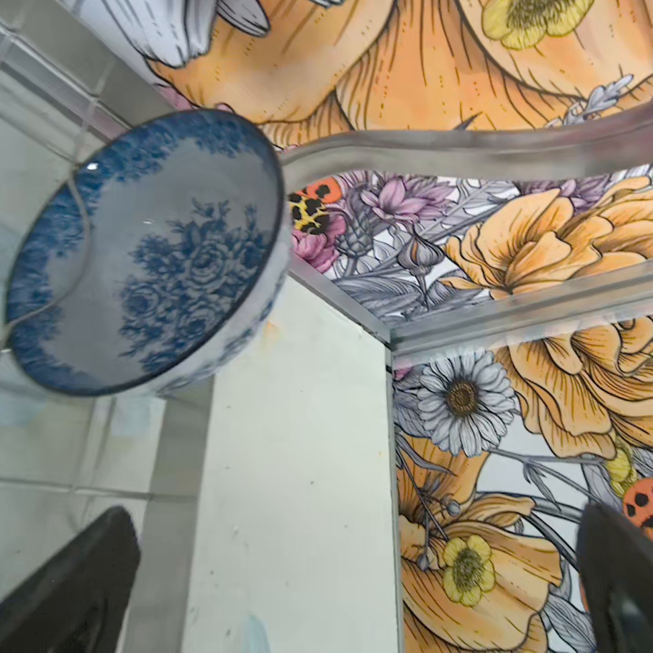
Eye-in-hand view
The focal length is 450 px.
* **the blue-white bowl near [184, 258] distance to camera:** 218 mm
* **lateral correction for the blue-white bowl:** left
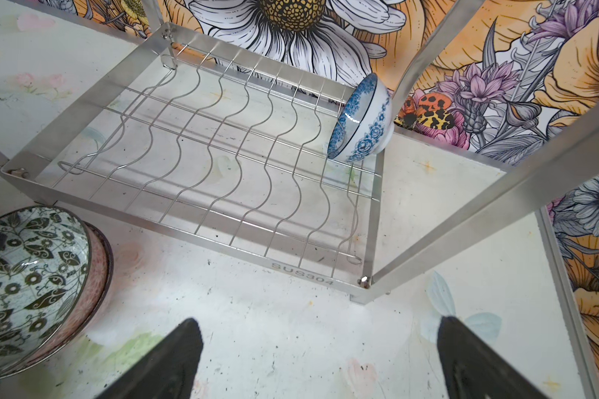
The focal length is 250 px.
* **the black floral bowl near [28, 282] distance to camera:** 232 mm
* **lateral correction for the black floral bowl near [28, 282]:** left
